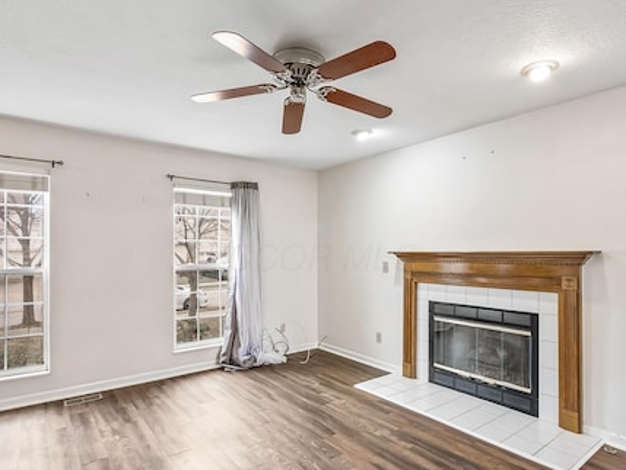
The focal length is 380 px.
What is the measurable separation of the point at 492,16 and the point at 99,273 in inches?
152

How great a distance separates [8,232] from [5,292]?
548 mm

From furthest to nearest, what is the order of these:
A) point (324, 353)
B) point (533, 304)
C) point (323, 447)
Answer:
point (324, 353) > point (533, 304) > point (323, 447)

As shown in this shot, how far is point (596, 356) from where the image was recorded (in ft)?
8.82

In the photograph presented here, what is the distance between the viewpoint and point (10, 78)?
2617 millimetres

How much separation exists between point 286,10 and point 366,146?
8.04 feet

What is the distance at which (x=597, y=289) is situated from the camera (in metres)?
2.72

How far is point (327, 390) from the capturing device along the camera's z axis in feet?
12.1

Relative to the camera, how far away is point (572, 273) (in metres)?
2.81

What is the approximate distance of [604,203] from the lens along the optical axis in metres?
2.73

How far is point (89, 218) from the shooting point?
12.4 feet

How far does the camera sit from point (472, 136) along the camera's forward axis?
3610 mm

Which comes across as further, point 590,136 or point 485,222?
point 485,222

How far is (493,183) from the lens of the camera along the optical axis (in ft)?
11.2

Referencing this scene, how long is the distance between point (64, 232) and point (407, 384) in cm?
370

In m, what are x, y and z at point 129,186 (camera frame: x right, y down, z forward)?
(-1.92, -0.50, 4.01)

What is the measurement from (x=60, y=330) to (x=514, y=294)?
4173 mm

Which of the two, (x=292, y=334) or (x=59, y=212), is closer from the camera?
(x=59, y=212)

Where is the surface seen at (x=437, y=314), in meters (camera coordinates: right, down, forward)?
(1.29, 0.83, 3.81)

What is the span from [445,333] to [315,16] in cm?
308

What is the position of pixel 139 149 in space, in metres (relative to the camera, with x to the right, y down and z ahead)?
(-1.83, -0.89, 4.08)

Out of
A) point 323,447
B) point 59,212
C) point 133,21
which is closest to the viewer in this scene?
point 133,21

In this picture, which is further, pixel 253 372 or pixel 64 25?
pixel 253 372
